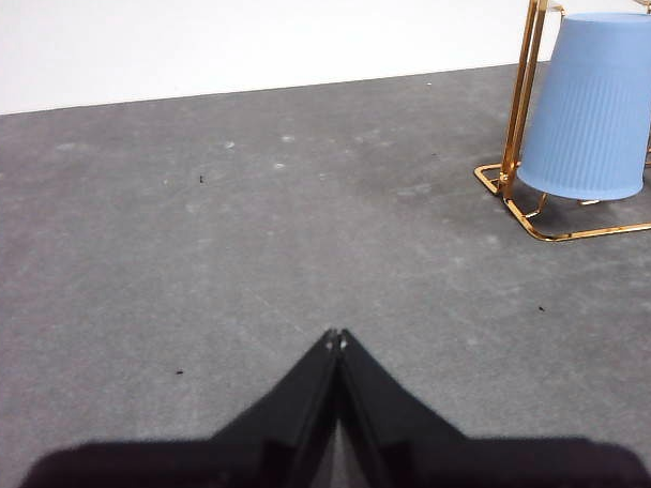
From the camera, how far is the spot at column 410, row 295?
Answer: 31.8 centimetres.
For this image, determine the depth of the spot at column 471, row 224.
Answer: 38.4 centimetres.
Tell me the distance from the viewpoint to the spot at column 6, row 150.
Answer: 56.6 centimetres.
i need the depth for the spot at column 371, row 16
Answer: 69.2 centimetres.
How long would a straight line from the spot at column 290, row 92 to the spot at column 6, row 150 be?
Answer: 35.6 centimetres.
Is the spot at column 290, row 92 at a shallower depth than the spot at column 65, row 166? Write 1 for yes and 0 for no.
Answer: 0
